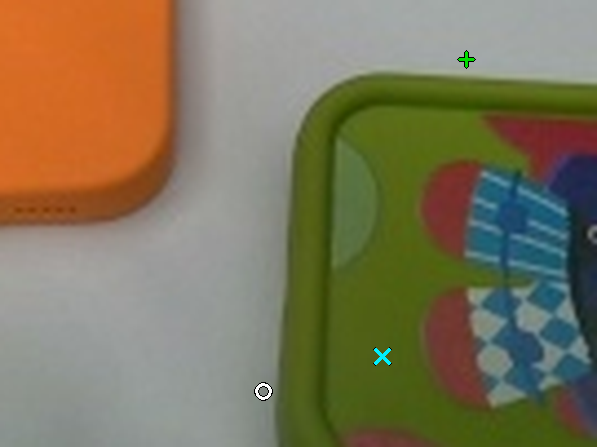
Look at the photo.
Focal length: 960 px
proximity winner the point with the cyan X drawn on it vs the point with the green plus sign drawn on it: point with the cyan X drawn on it
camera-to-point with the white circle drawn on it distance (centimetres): 15.0
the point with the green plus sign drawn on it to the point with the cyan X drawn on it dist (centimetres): 7.0
